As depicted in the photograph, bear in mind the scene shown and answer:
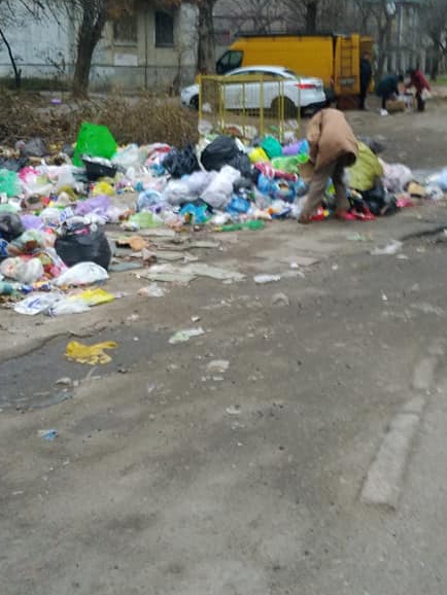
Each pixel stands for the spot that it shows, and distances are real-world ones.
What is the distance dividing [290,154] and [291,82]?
6.17m

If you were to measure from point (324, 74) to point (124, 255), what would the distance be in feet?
59.3

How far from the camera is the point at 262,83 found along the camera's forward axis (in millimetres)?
15529

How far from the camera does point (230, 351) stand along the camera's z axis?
5885mm

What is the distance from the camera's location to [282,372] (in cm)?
545

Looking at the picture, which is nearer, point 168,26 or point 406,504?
point 406,504

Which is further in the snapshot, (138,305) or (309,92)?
(309,92)

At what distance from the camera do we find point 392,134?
64.1ft

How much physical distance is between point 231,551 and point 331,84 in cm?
2345

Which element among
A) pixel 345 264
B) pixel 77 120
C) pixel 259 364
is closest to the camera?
pixel 259 364

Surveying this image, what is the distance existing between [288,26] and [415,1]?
24.4 m

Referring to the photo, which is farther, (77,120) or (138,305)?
(77,120)

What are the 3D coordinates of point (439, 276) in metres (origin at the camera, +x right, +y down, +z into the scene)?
(1.88, -0.18, 7.96)

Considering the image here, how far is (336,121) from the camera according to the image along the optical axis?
10.3 m

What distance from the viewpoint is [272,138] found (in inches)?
588

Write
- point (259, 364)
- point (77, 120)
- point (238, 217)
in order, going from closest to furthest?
point (259, 364), point (238, 217), point (77, 120)

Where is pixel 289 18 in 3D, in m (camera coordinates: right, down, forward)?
(2.96, -12.45, 40.93)

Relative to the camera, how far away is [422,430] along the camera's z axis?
14.9 ft

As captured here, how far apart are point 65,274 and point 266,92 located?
36.7ft

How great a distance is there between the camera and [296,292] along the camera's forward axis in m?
7.48

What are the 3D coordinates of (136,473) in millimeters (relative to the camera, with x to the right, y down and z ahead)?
(-392, 792, 4145)

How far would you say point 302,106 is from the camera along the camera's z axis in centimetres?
2186

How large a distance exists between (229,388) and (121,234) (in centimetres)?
526
